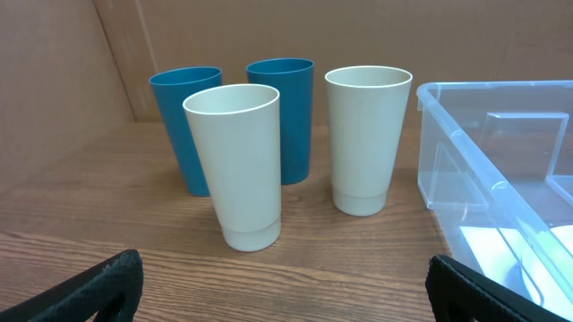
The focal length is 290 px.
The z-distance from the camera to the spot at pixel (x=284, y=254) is 13 inches.
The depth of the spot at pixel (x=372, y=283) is 11 inches.
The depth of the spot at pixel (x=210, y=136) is 10 inches.
